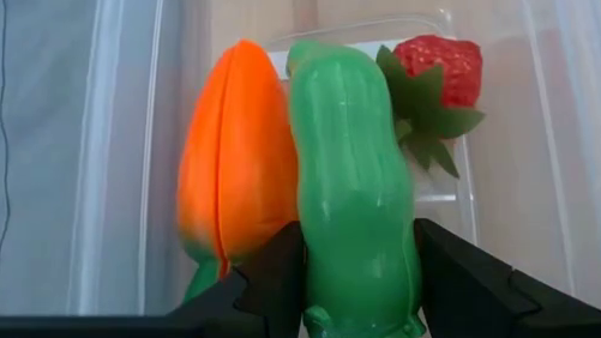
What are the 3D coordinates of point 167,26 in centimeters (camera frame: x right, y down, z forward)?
(-5.3, -5.7, 15.8)

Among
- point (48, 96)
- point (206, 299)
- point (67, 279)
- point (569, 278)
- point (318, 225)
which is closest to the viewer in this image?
point (206, 299)

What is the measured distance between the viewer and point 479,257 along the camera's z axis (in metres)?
0.077

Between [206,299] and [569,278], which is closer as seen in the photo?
[206,299]

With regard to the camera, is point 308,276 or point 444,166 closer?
point 308,276

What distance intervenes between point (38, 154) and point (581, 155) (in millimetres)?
191

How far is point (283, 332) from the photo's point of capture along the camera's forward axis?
7.2 centimetres

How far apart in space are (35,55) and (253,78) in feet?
0.376

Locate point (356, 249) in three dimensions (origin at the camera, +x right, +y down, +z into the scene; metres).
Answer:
(0.012, 0.018, 0.084)

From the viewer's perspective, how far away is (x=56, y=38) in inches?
6.49

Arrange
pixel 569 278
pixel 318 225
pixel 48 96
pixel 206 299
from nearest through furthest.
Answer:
pixel 206 299 → pixel 318 225 → pixel 569 278 → pixel 48 96

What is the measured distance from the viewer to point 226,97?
0.349 feet

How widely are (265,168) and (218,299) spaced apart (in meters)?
0.043

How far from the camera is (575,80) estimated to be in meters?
0.118

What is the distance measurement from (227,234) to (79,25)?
0.124 metres

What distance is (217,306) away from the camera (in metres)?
0.061

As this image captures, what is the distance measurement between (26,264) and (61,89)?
0.068m

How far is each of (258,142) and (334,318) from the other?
0.047m

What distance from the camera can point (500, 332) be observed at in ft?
0.195

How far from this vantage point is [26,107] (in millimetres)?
160

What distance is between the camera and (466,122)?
0.345 ft

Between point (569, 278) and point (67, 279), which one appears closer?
point (569, 278)

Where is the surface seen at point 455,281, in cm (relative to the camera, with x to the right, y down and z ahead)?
(3.1, 2.2, 7.5)
